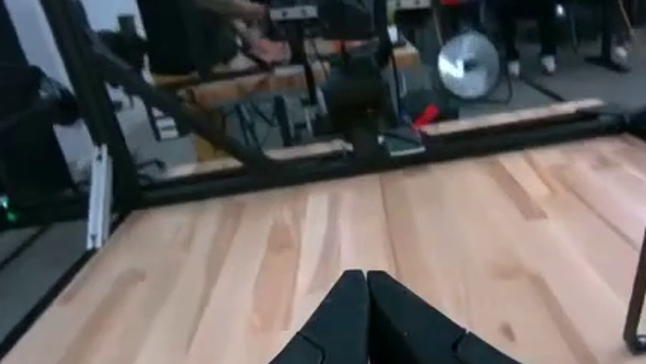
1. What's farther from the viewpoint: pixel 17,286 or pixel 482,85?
pixel 482,85
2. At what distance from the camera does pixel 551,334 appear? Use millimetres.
roughly 352 millimeters
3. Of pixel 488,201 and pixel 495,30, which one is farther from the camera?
pixel 495,30
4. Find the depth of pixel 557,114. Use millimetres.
roughly 743 millimeters
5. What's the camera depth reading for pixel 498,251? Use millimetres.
roughly 468 millimeters
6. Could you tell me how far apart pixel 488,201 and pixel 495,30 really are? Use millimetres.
roughly 3565 millimeters
